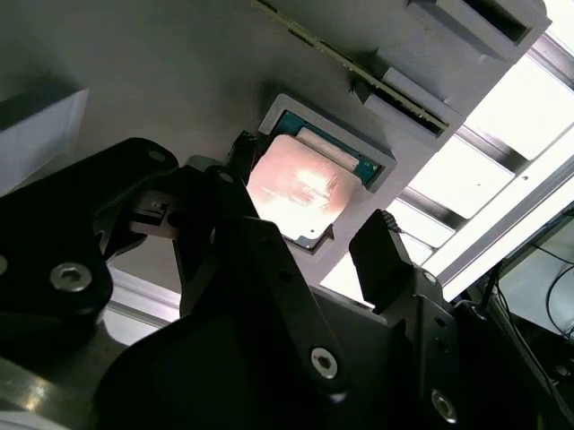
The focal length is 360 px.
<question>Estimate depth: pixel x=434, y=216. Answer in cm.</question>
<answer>18.7 centimetres</answer>
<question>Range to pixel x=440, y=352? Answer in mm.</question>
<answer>81 millimetres</answer>
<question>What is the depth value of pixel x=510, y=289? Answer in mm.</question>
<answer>1189 millimetres</answer>
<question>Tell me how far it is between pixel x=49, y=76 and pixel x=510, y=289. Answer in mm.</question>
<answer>1388 millimetres</answer>
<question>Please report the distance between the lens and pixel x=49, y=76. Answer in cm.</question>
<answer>14.2 centimetres</answer>
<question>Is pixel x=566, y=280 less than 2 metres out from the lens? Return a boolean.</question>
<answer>true</answer>
